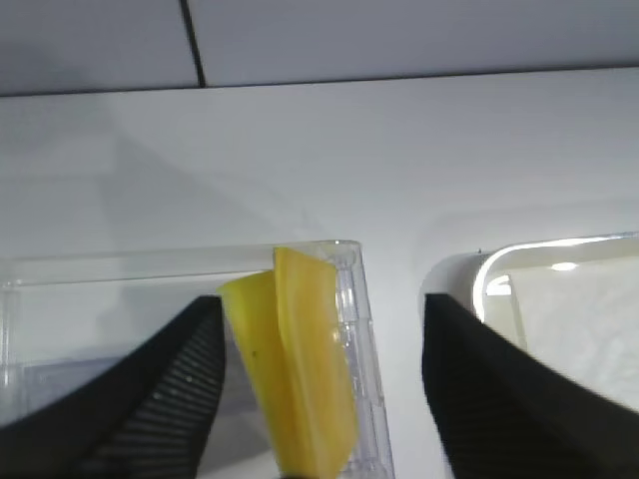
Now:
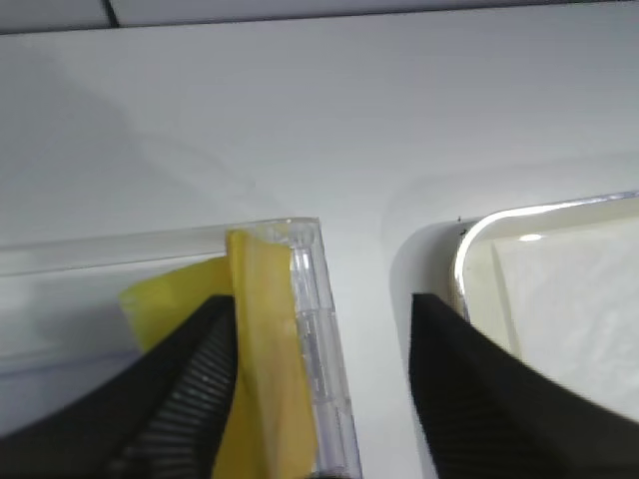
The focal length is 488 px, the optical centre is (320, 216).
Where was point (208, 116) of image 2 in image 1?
[273, 158]
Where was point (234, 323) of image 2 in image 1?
on the gripper
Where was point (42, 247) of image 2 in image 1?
[140, 258]
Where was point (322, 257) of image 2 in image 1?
[362, 275]
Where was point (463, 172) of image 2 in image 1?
[483, 210]
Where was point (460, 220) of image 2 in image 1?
[480, 251]
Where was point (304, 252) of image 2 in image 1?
[346, 271]
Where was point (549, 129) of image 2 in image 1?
[559, 177]
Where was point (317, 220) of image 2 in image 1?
[358, 242]
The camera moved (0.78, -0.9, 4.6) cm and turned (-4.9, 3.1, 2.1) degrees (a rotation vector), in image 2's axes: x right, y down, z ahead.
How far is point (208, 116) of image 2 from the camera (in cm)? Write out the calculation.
Same point in image 1: (273, 158)
Lens distortion: small
With the camera's turn undone = (273, 158) rotated by (4.9, -3.1, -2.1) degrees = (242, 117)
Shift in x = 242 − 208 = 34 px
Pixels from centre = 242 − 320 = -78 px
Depth = (focal length × move right − pixels from centre × move ahead) / shift = (488 × 0.78 − (-78) × 4.6) / 34 = (380.64 − (-358.8)) / 34 = 739.44 / 34 = 21.7 cm
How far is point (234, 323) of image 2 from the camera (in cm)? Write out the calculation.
Same point in image 1: it moves with the camera, so can't triangulate
Estimated depth ≈ 11.6 cm
